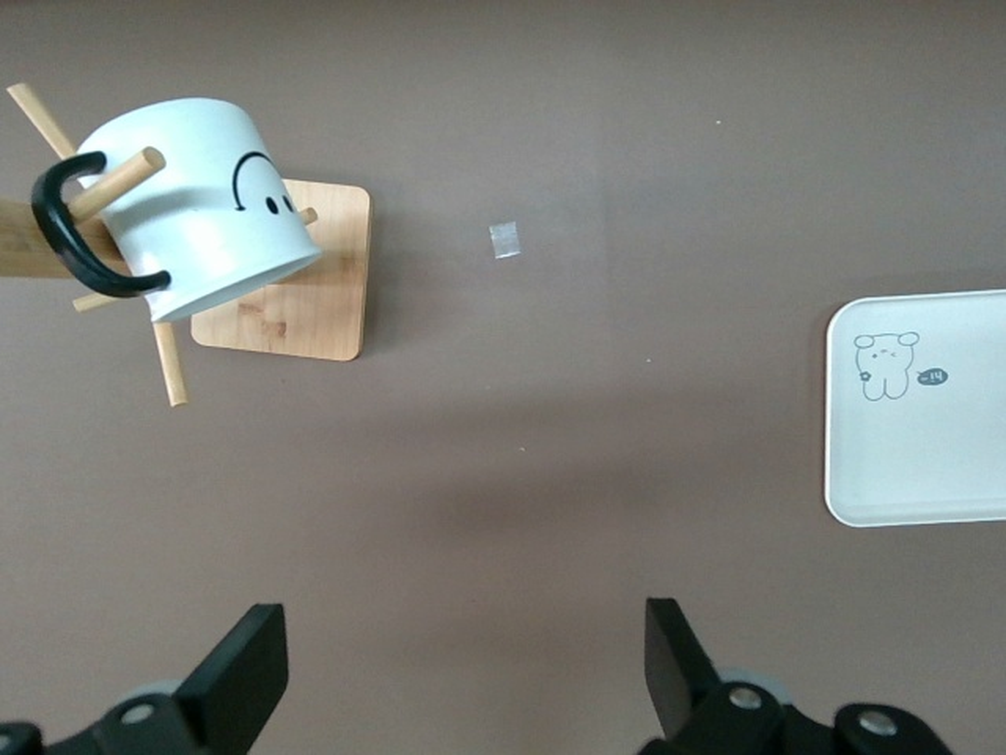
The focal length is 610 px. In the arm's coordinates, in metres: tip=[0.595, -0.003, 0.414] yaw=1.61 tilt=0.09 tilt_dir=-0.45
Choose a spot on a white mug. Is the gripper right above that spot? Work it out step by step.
White mug: at (208, 232)
Spot straight below the gripper: (515, 377)
Error right in the picture: about -0.136 m
Error up in the picture: about 0.116 m
Picture right, in the arm's axes = (cos(yaw), sin(yaw)) = (cos(1.61), sin(1.61)) = (-0.039, 0.999)
Picture up, in the arm's axes = (-sin(yaw), cos(yaw)) = (-0.999, -0.039)
Move = error right * picture right + error up * picture up = -0.136 * (-0.039, 0.999) + 0.116 * (-0.999, -0.039) = (-0.111, -0.140) m
Goal = tip + move = (0.595, -0.003) + (-0.111, -0.140) = (0.484, -0.143) m
Distance to move = sqrt((-0.111)^2 + (-0.140)^2) = 0.179 m
Lined up (within 0.02 m)? 0.179 >= 0.02, so no
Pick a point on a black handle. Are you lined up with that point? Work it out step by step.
Black handle: at (51, 211)
Spot straight below the gripper: (515, 377)
Error right in the picture: about -0.183 m
Error up in the picture: about 0.123 m
Picture right, in the arm's axes = (cos(yaw), sin(yaw)) = (cos(1.61), sin(1.61)) = (-0.039, 0.999)
Picture up, in the arm's axes = (-sin(yaw), cos(yaw)) = (-0.999, -0.039)
Move = error right * picture right + error up * picture up = -0.183 * (-0.039, 0.999) + 0.123 * (-0.999, -0.039) = (-0.116, -0.188) m
Goal = tip + move = (0.595, -0.003) + (-0.116, -0.188) = (0.479, -0.191) m
Distance to move = sqrt((-0.116)^2 + (-0.188)^2) = 0.221 m
Lined up (within 0.02 m)? 0.221 >= 0.02, so no
